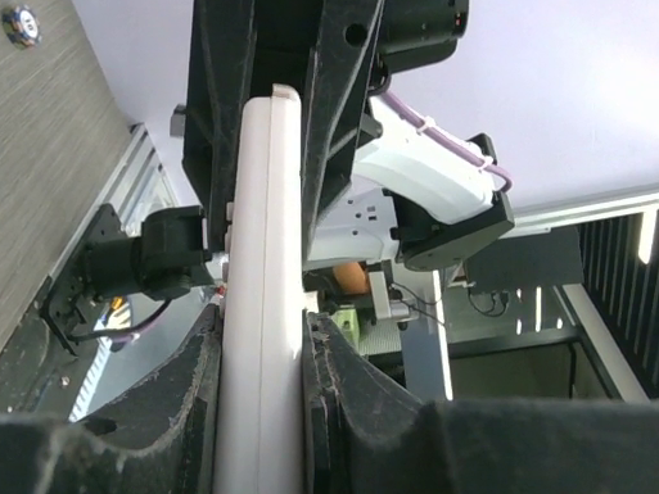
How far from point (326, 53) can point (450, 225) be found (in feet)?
1.21

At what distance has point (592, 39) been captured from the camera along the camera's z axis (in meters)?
0.77

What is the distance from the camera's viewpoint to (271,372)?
0.342 ft

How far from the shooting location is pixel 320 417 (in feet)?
0.28

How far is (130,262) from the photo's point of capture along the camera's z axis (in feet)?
1.88

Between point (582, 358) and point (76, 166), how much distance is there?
523.7 cm

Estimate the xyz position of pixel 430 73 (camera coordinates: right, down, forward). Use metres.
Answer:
(0.140, -0.242, 0.786)

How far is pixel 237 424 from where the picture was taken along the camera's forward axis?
9.7 centimetres

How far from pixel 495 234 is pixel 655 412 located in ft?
1.67

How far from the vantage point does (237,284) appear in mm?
120

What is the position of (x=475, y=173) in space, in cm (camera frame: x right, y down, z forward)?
(12.4, -6.3, 48.8)

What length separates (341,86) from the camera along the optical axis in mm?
187

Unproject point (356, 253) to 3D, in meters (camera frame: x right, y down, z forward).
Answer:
(0.026, 0.006, 0.567)

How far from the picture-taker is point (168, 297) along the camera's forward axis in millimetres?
579

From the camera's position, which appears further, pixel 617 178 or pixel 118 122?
pixel 617 178

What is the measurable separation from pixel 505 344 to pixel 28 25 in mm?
5108

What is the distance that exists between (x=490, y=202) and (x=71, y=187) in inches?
17.38

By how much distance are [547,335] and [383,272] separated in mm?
4553

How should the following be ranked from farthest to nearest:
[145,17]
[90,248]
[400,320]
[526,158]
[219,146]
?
1. [400,320]
2. [526,158]
3. [145,17]
4. [90,248]
5. [219,146]

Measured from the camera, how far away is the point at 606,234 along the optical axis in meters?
4.62

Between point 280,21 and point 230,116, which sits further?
point 280,21

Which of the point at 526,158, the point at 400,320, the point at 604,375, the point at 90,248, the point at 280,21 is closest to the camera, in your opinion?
the point at 280,21
